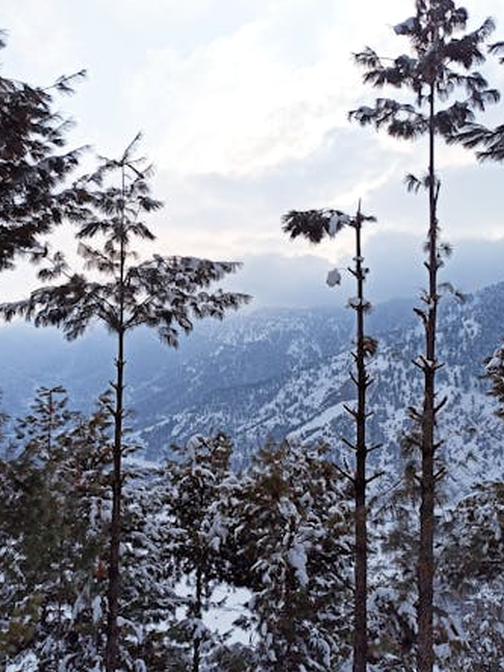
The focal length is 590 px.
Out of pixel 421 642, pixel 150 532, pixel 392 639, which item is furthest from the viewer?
pixel 150 532

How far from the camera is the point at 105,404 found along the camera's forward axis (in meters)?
14.0

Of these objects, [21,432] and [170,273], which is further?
[21,432]

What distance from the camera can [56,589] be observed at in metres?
14.2

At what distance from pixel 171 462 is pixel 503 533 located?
9661mm

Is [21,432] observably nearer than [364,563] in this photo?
No

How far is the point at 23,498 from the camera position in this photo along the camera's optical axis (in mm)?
12365

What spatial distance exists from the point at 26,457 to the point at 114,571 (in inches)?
124

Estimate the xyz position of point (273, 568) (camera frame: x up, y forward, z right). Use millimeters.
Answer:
(-5579, 13996, 493)

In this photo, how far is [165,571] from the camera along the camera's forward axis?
16.8 metres

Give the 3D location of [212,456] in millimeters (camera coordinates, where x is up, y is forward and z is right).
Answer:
(-3896, 18784, -1289)

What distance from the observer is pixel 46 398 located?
1620cm

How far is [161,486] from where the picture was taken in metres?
18.1

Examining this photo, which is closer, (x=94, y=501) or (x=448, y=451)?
(x=448, y=451)

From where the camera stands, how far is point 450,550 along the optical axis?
43.4 ft

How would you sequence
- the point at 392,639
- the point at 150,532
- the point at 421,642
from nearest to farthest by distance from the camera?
the point at 421,642 → the point at 392,639 → the point at 150,532

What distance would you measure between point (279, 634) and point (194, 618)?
3197 millimetres

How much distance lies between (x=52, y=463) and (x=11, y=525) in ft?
5.06

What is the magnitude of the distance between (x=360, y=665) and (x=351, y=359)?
5902mm

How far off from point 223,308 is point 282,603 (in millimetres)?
7440

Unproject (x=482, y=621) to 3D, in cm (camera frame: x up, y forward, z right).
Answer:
(-1257, 2628, 1007)

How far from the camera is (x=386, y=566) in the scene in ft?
44.1

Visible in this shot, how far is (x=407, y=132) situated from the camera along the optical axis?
13132 mm
